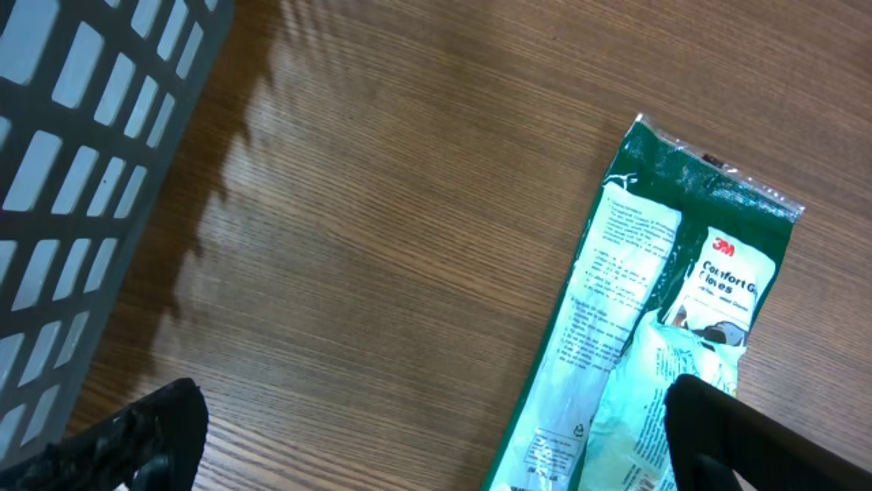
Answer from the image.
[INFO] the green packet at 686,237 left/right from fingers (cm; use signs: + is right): 16
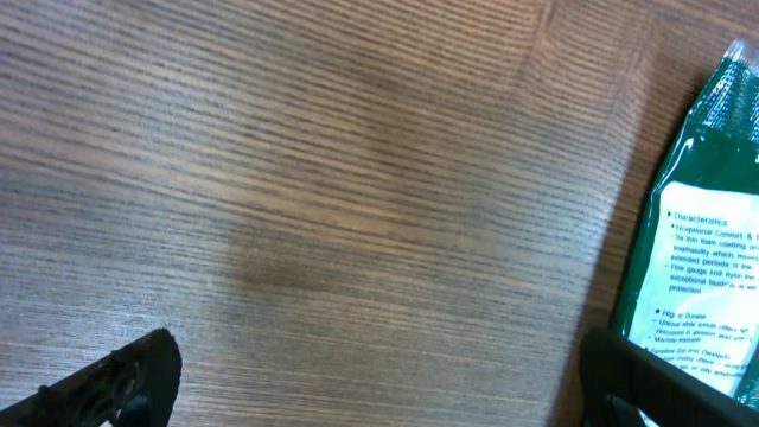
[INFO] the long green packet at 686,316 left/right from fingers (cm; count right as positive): 11
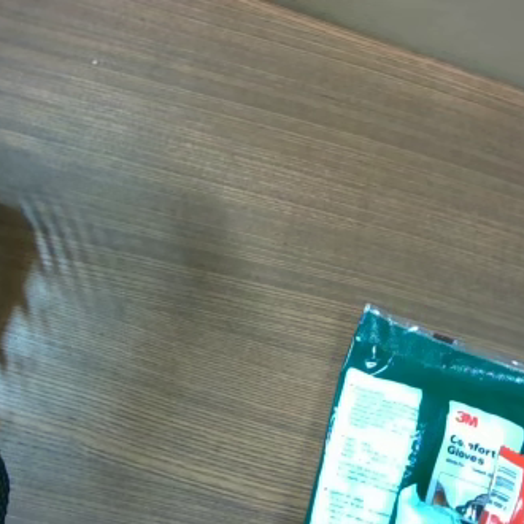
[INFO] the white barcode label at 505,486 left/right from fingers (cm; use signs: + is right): 15
